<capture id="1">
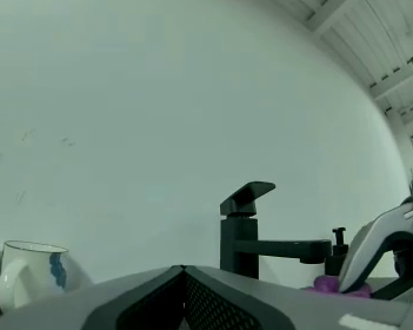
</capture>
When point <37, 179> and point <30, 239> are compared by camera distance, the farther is point <37, 179>.
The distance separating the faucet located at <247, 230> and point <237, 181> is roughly 5.1 inches.
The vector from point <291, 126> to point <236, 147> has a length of 9.9 inches.
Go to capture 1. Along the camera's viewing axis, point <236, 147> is 14.9 inches out.
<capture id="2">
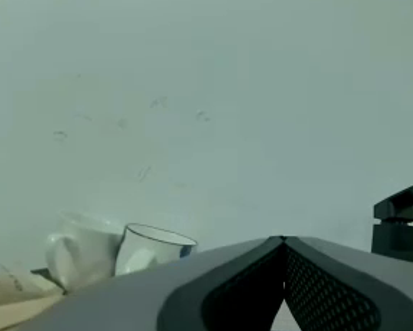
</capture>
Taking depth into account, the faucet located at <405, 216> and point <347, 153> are 5.0 inches apart.
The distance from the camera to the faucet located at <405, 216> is 7.1 inches.
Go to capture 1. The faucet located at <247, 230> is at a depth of 9.2 inches.
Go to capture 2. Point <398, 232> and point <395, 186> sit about 4.5 inches from each other.
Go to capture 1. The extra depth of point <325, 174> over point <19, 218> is 14.2 inches.
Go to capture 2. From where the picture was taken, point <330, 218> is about 10.1 inches away.
